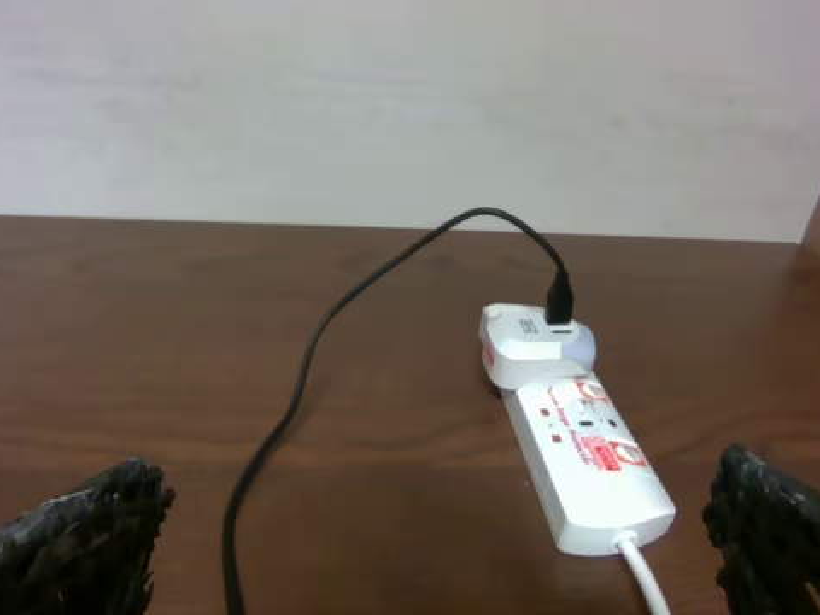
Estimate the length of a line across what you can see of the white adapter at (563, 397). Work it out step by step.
Physical span ≈ 15.1 cm
Edges: (527, 307), (621, 539)
Span in pixels = √((621 − 527)² + (539 − 307)²) = 250 px
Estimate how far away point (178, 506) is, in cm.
28.6
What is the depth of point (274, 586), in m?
0.253
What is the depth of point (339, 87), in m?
0.551
